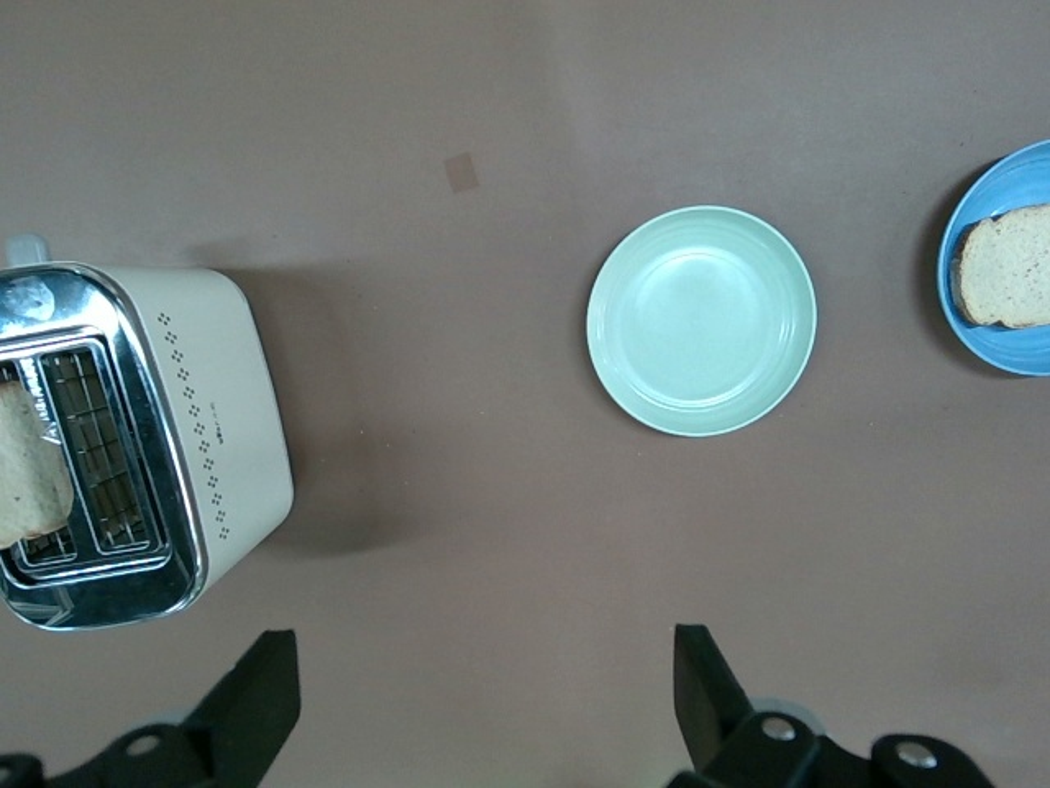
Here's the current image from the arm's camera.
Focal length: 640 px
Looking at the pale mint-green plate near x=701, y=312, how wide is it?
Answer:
The span of the pale mint-green plate near x=701, y=312 from edge to edge is 0.200 m.
